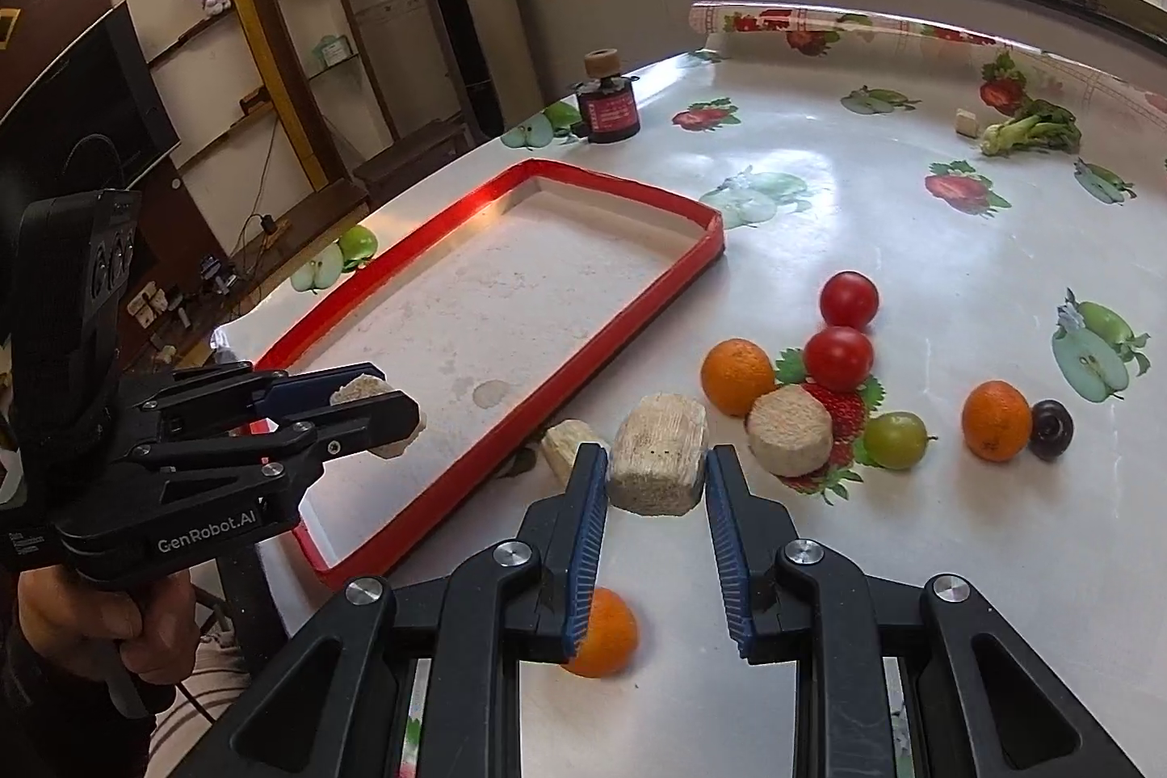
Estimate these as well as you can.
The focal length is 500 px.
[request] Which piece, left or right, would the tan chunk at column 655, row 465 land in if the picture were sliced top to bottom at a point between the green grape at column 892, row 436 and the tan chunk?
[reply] Left.
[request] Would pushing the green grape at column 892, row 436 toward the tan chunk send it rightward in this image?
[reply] No.
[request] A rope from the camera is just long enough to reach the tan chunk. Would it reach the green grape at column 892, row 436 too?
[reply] No.
